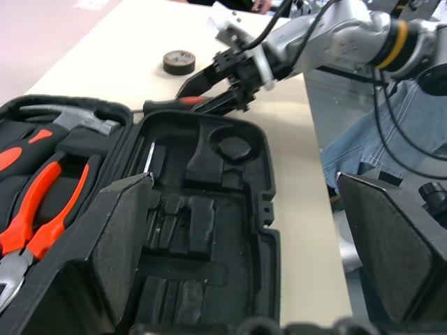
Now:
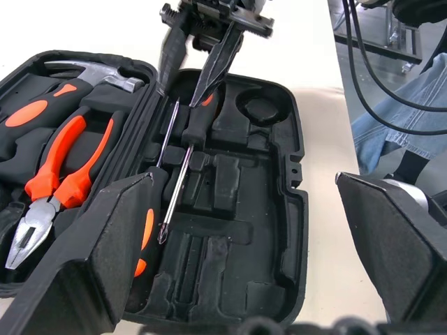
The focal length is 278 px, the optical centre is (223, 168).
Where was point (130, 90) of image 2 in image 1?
[107, 133]
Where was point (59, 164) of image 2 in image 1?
[32, 213]
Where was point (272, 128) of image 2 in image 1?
[245, 166]
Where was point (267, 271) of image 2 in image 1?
[243, 312]
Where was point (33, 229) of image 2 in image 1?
[4, 285]
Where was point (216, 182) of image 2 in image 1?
[191, 225]
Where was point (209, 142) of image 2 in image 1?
[185, 184]
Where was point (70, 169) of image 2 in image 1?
[44, 218]
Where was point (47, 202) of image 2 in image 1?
[20, 255]
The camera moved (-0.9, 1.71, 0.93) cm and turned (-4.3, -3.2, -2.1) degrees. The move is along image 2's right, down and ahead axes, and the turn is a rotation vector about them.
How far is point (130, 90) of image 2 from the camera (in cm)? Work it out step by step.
Match in image 1: (107, 133)
Lens distortion: small
Corrected for the turn = (107, 133) rotated by (4.3, 3.2, 2.1) degrees = (125, 109)
Disparity in y = 109 - 90 = 19 px
Pixels from centre = 109 - 168 = -59 px
Depth = (focal length × move down - pixels from centre × move ahead) / disparity = (278 × 1.71 - (-59) × 0.93) / 19 = (475.38 - (-54.87)) / 19 = 530.25 / 19 = 27.9 cm
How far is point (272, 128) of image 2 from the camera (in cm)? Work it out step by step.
Match in image 1: (245, 166)
Lens distortion: small
Corrected for the turn = (245, 166) rotated by (4.3, 3.2, 2.1) degrees = (261, 146)
Disparity in y = 146 - 128 = 18 px
Pixels from centre = 146 - 168 = -22 px
Depth = (focal length × move down - pixels from centre × move ahead) / disparity = (278 × 1.71 - (-22) × 0.93) / 18 = (475.38 - (-20.46)) / 18 = 495.84 / 18 = 27.5 cm
